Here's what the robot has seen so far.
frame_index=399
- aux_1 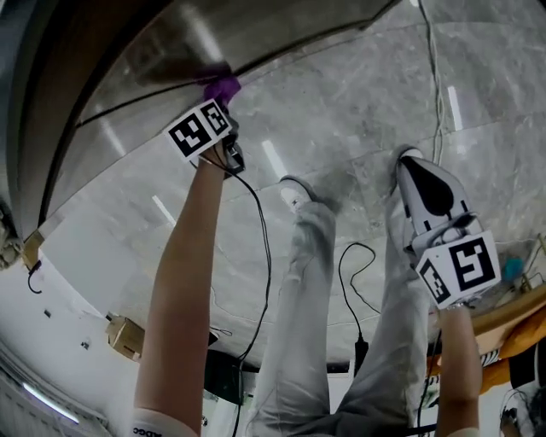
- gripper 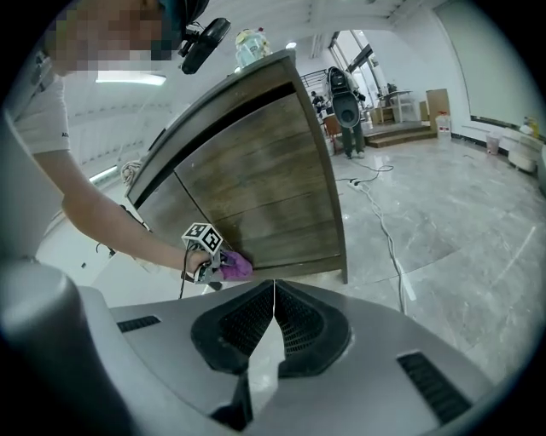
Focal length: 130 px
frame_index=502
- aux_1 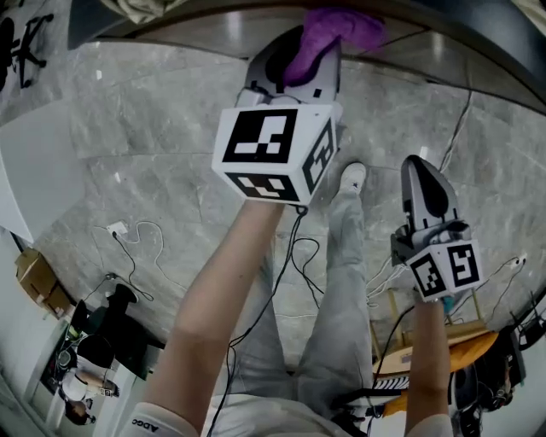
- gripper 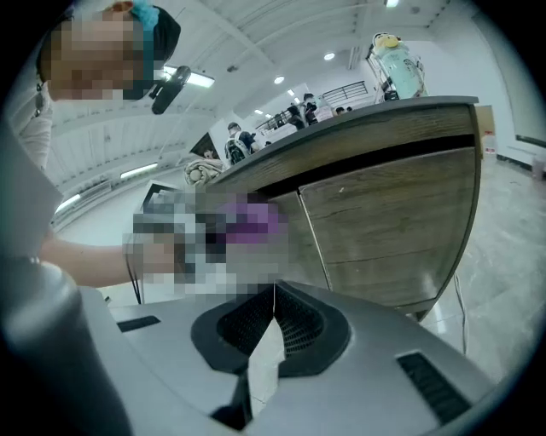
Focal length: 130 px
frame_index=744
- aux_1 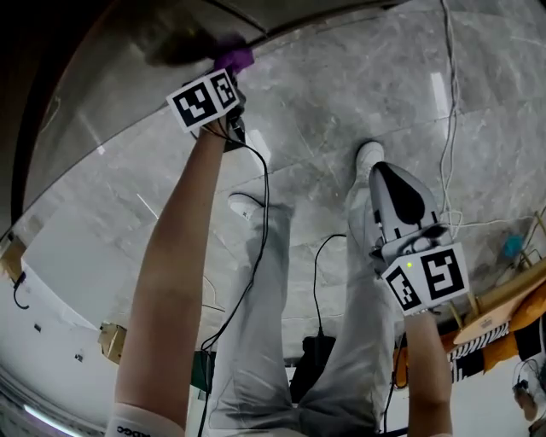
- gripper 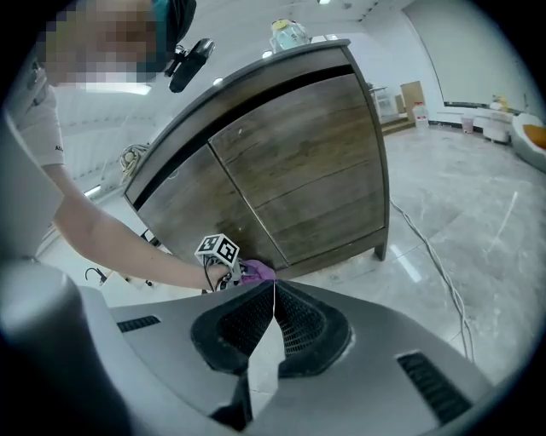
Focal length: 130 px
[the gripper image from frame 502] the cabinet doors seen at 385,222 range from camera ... 199 mm
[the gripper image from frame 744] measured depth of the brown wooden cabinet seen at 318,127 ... 234 mm
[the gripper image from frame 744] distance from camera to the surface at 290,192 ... 311 mm
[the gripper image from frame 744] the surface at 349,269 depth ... 523 mm
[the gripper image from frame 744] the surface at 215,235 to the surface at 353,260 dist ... 595 mm
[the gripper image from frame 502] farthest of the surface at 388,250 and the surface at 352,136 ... The surface at 388,250
